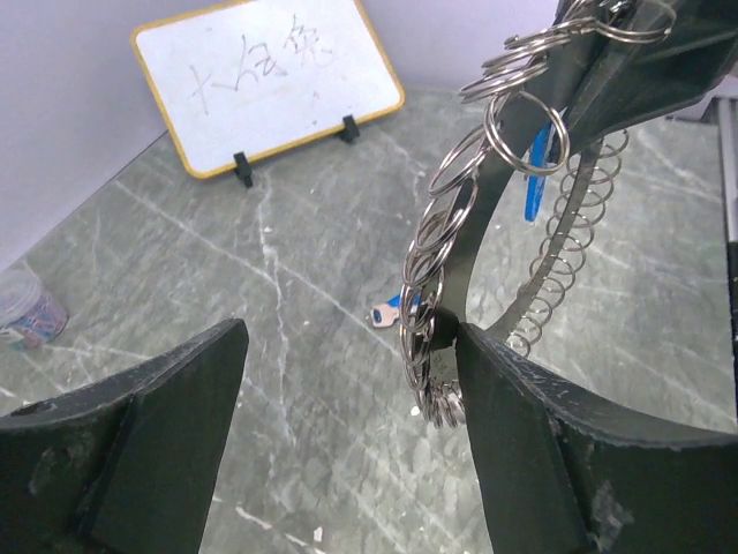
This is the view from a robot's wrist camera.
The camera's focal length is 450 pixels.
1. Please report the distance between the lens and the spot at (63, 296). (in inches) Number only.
18.6
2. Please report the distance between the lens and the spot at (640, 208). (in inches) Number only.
18.7
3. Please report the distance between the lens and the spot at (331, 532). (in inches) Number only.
12.1
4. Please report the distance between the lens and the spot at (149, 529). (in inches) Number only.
3.4
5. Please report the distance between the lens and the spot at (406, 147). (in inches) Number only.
23.0
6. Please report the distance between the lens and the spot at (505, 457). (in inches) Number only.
3.8
